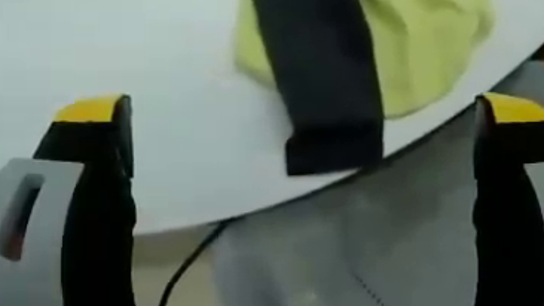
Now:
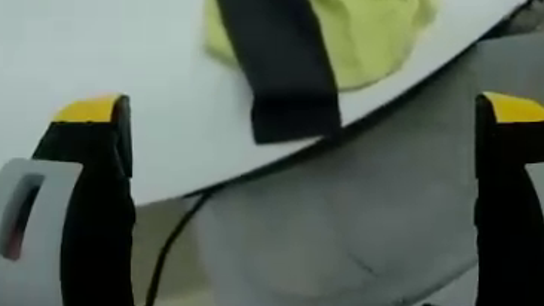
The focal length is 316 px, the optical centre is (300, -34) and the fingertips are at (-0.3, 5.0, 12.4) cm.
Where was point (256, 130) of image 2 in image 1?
[290, 161]
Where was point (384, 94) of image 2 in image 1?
[429, 121]
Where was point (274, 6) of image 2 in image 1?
[321, 14]
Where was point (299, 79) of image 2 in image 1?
[344, 106]
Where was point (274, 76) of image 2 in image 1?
[316, 102]
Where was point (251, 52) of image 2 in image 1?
[292, 71]
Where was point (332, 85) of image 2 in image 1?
[379, 112]
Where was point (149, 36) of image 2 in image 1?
[171, 40]
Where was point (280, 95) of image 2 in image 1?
[322, 125]
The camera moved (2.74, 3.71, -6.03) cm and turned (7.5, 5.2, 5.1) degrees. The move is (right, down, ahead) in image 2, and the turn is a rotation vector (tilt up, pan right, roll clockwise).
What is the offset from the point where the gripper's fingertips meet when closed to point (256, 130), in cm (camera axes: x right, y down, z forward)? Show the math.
In image 1: (290, 161)
Lens distortion: too large to triangulate
Depth ≈ 26.0 cm
Right of the camera ≈ -4.0 cm
Down from the camera ≈ 15.0 cm
Offset = (right, down, depth) − fingertips = (-4.0, 15.0, 26.0) − (-0.3, 5.0, 12.4) = (-3.7, 10.0, 13.6) cm
Between the fingers? no
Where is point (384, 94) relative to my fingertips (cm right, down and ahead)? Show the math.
In image 1: (429, 121)
Lens distortion: too large to triangulate
Depth ≈ 31.7 cm
Right of the camera ≈ 9.1 cm
Down from the camera ≈ 13.9 cm
Offset = (right, down, depth) − fingertips = (9.1, 13.9, 31.7) − (-0.3, 5.0, 12.4) = (9.4, 8.9, 19.3) cm
Between the fingers? no
